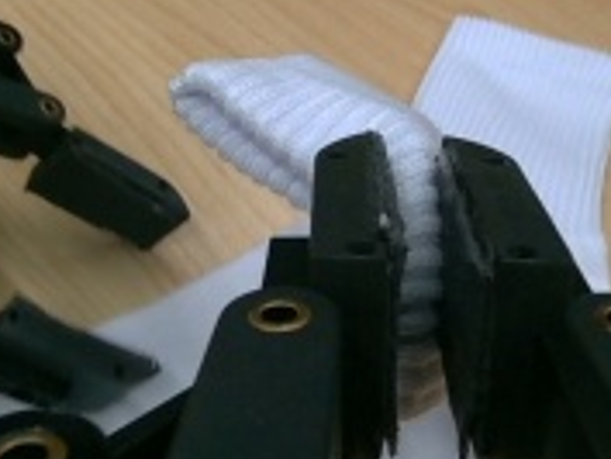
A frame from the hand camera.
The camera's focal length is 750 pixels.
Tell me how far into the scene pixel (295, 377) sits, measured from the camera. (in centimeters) I'd say 6.5 cm.
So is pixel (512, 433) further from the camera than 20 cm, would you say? no
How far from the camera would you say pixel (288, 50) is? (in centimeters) It's roughly 28.8 cm from the lens.
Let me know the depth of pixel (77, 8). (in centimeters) Somewhere near 29.8 cm.
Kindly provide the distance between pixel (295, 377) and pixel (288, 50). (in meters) The distance is about 0.238 m.
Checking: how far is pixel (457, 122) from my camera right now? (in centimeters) That's 26.1 cm.
